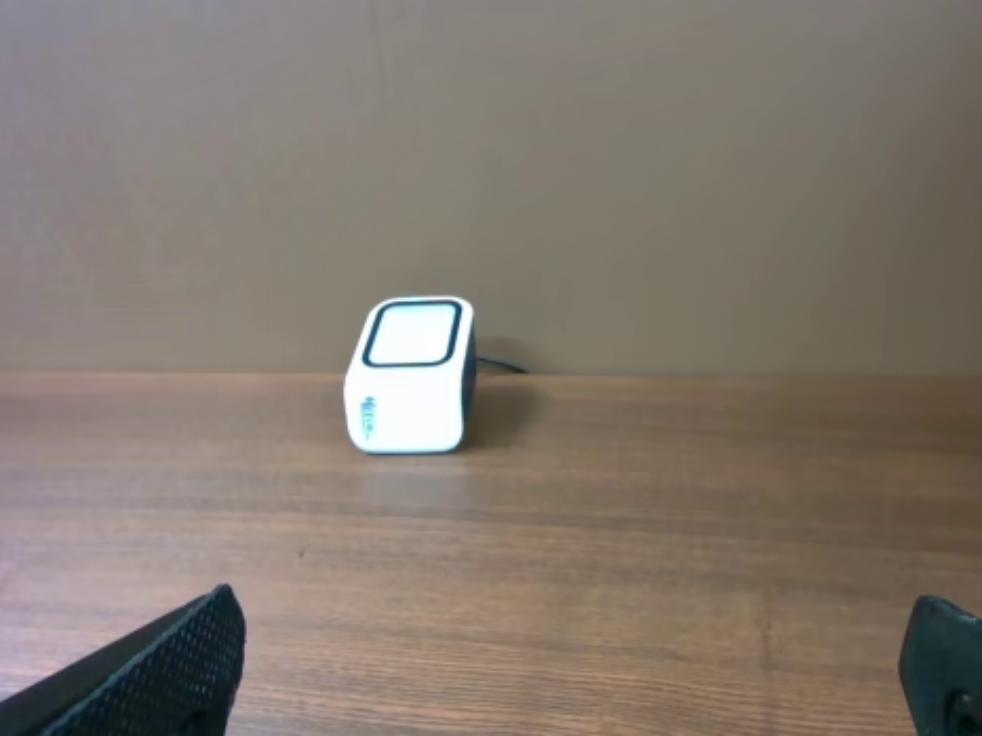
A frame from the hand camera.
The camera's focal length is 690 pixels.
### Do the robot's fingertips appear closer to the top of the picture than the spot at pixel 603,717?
Yes.

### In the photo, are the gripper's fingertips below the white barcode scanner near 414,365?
Yes.

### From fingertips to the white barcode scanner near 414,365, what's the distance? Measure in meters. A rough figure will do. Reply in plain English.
Distance from the fingertips to the white barcode scanner near 414,365: 0.44 meters.

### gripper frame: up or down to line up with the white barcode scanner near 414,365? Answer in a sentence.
It's down.

